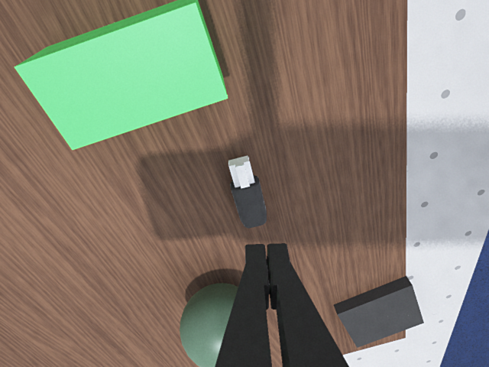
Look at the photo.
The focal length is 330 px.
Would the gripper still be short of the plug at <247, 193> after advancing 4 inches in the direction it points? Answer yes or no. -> No.
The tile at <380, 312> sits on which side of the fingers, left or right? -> Right.
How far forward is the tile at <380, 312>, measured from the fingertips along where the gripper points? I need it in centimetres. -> 6.5 centimetres.
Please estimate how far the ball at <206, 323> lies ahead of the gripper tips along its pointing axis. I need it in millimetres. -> 16 millimetres.
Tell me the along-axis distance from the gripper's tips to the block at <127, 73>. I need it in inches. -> 0.5 inches.
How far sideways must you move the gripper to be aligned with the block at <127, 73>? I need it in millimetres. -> Left by 54 millimetres.
